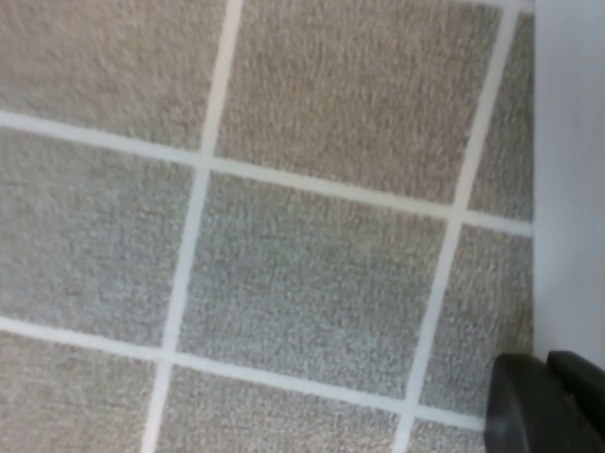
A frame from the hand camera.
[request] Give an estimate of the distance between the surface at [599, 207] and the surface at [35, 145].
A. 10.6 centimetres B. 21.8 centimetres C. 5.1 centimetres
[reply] A
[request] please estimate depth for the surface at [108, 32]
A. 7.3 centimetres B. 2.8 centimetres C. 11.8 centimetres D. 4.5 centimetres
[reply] C
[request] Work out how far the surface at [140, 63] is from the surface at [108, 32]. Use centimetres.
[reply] 0.8 centimetres
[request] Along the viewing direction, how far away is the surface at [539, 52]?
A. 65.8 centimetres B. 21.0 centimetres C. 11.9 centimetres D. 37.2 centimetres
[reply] C
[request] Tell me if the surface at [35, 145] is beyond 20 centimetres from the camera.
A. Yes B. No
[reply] B
